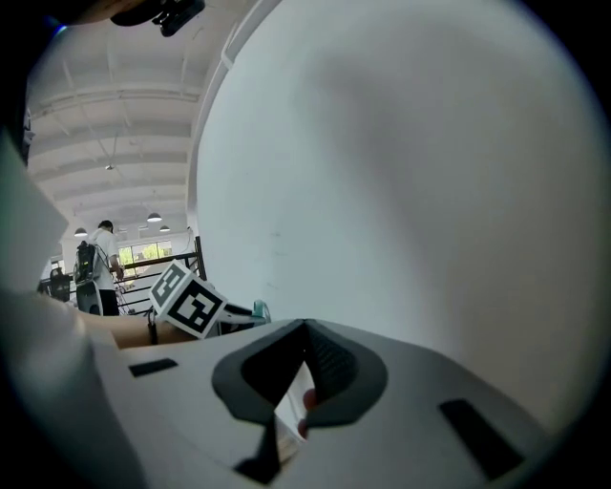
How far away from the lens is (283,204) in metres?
0.210

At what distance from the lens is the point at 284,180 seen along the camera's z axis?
204 millimetres

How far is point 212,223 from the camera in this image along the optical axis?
622 millimetres

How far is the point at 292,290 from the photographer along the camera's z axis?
22.1 centimetres

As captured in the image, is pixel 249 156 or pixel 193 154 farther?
pixel 193 154

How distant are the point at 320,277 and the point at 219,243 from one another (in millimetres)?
534

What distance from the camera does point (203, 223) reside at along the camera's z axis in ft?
2.834

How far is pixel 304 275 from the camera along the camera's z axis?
19.9 cm

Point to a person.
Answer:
[103, 257]

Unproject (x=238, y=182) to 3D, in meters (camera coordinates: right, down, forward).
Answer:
(-0.174, -0.164, 0.333)

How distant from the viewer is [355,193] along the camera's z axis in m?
0.135

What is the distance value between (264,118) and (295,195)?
203 mm

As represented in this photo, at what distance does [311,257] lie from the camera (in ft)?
0.605

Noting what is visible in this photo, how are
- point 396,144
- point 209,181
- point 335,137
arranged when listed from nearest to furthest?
point 396,144 → point 335,137 → point 209,181

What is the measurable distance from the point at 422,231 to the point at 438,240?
0.015m

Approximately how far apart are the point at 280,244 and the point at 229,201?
28.3cm

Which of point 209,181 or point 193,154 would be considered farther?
point 193,154

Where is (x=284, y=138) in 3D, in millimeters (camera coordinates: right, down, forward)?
(-35, -170, 195)
